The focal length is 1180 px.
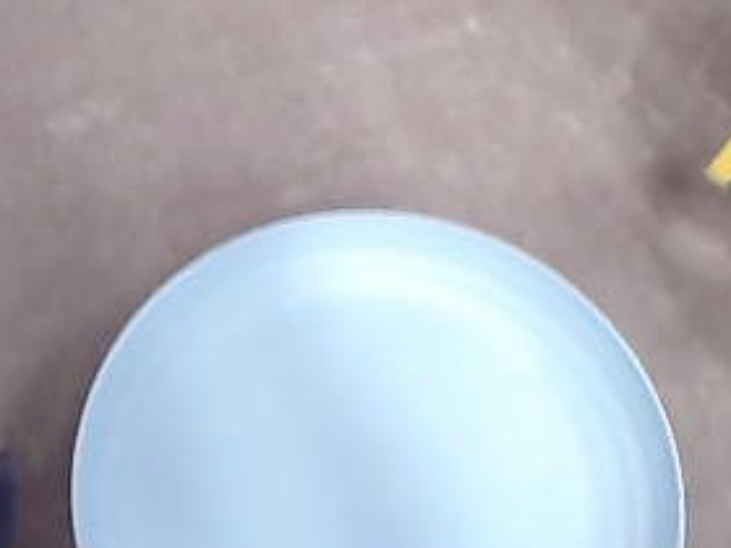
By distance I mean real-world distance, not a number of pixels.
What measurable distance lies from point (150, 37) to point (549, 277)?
205 millimetres

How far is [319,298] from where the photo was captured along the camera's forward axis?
0.443 m

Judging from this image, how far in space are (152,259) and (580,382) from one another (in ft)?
0.549

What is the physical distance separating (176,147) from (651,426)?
0.712ft

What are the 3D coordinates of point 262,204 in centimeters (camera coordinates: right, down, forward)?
(-4.1, -2.8, 47.3)

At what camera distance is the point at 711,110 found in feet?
1.737

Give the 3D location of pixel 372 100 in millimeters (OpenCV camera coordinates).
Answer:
(3, -75, 509)

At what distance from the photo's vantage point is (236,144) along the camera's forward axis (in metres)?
0.487

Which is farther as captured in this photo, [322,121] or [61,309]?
[322,121]

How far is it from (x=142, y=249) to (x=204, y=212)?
29 millimetres

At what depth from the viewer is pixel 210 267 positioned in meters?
0.425

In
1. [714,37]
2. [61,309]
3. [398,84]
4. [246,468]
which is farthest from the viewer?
[714,37]

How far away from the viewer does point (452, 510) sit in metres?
0.408

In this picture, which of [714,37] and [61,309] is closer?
[61,309]

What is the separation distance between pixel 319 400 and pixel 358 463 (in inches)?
1.07

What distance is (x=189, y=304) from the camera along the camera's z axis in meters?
0.422

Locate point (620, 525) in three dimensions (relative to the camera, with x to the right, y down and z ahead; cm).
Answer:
(8.7, 8.6, 40.7)

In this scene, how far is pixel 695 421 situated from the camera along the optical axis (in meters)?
0.444

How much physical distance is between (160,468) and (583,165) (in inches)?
8.71

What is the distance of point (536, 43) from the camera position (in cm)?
53.9

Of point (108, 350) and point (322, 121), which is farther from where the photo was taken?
point (322, 121)

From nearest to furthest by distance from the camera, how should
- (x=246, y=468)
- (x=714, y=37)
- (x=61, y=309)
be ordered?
(x=246, y=468), (x=61, y=309), (x=714, y=37)

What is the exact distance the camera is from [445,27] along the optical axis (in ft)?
1.763
